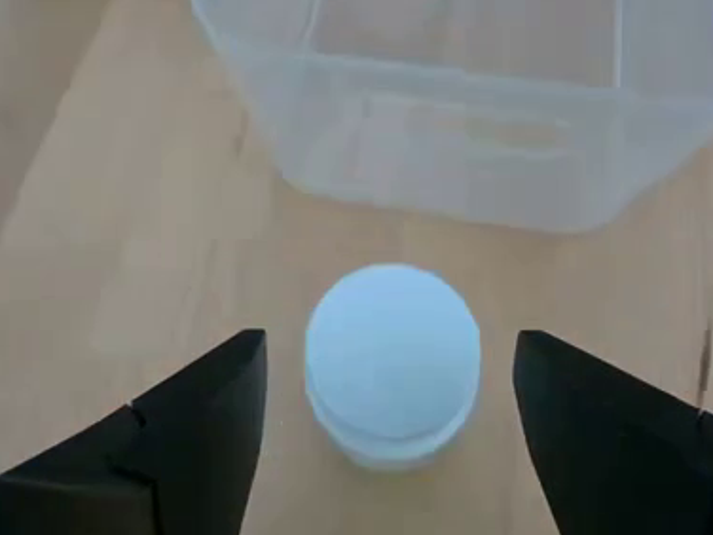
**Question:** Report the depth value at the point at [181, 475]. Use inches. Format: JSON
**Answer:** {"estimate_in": 2.6}

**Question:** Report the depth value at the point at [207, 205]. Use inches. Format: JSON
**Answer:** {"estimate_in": 9.0}

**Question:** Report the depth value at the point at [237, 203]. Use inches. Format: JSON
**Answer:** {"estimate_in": 9.1}

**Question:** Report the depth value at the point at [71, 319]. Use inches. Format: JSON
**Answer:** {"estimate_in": 8.3}

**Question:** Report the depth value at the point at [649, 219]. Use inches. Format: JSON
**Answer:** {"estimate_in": 9.0}

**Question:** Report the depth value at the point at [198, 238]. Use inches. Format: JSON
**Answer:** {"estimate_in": 8.8}

